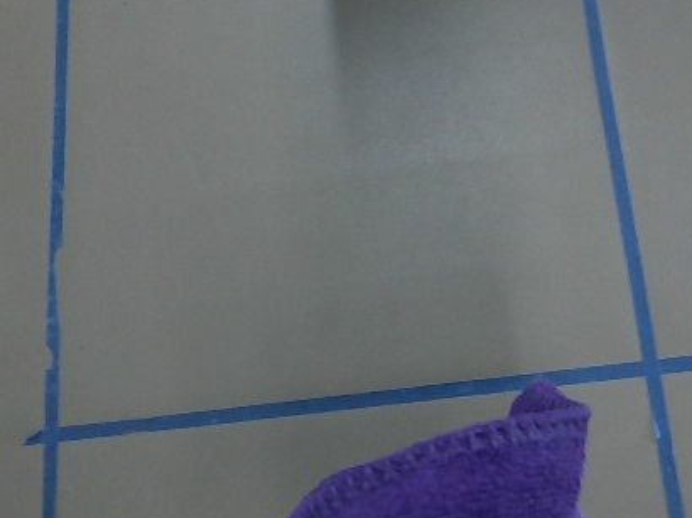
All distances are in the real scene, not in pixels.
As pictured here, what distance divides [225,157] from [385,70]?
134 mm

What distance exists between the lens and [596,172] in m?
0.531

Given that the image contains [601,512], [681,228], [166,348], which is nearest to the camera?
[601,512]

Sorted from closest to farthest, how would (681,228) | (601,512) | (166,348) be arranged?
(601,512) < (681,228) < (166,348)

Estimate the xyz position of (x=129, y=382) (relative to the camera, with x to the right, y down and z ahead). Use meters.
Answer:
(-0.148, 0.085, 0.547)

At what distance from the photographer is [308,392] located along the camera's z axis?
525 millimetres

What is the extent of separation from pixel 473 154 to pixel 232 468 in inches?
10.65

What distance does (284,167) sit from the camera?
570 mm

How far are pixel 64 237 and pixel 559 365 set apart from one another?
36.2cm

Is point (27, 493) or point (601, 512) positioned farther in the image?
point (27, 493)

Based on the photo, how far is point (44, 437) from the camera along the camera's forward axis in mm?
547

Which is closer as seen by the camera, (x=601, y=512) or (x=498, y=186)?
(x=601, y=512)

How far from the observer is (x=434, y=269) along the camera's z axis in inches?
20.97

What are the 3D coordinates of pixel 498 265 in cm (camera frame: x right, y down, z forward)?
(10.4, 0.5, 52.6)

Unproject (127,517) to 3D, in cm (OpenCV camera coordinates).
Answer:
(-14.3, 17.0, 52.4)

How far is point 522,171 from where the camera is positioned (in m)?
0.540

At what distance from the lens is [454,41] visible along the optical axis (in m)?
0.573

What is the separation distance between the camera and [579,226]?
1.716ft

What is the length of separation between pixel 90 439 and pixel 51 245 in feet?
0.473

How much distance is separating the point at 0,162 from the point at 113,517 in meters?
0.277

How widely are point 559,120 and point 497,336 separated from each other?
0.529 ft

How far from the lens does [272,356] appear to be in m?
0.535

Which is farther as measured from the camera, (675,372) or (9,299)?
(9,299)
